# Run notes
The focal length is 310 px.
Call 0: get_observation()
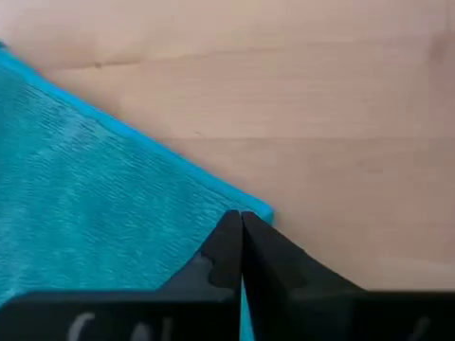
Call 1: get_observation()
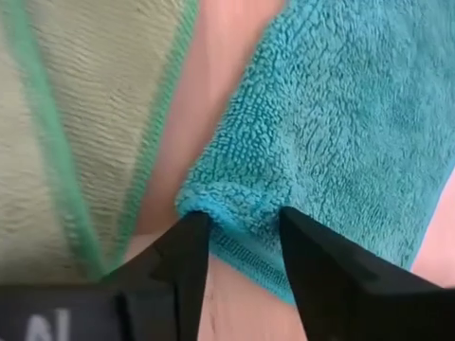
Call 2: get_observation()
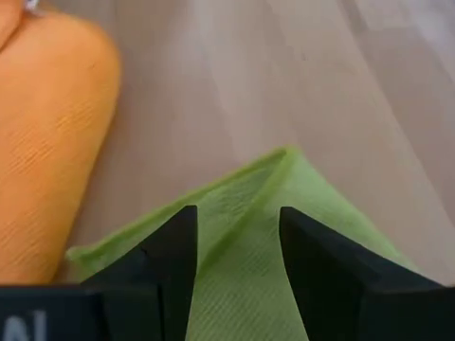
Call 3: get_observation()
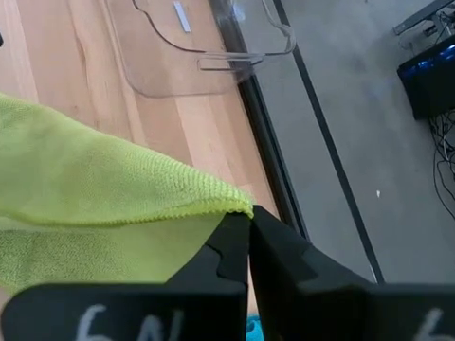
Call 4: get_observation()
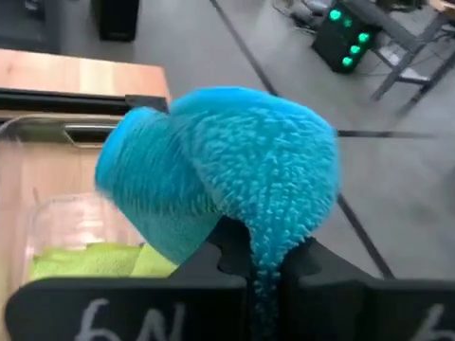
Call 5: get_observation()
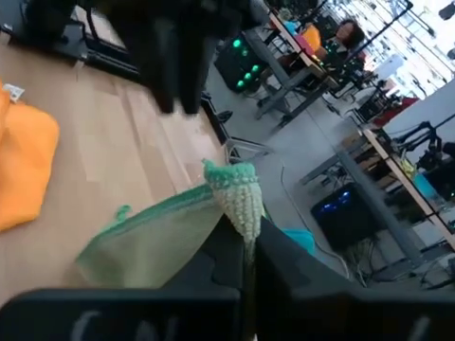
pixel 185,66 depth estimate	229 mm
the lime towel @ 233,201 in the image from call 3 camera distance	99 mm
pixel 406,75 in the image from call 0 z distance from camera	136 mm
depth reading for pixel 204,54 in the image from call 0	170 mm
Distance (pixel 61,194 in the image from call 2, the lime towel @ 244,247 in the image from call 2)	73 mm
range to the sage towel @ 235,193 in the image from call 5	93 mm
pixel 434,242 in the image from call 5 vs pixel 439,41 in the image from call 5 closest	pixel 434,242 in the image from call 5
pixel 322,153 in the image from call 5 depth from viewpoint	4613 mm
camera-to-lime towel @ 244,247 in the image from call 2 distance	125 mm
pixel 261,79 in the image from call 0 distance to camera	156 mm
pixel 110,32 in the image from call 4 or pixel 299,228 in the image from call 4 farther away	pixel 110,32 in the image from call 4
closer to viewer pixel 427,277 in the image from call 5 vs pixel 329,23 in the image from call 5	pixel 427,277 in the image from call 5
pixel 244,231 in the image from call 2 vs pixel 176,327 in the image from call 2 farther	pixel 244,231 in the image from call 2
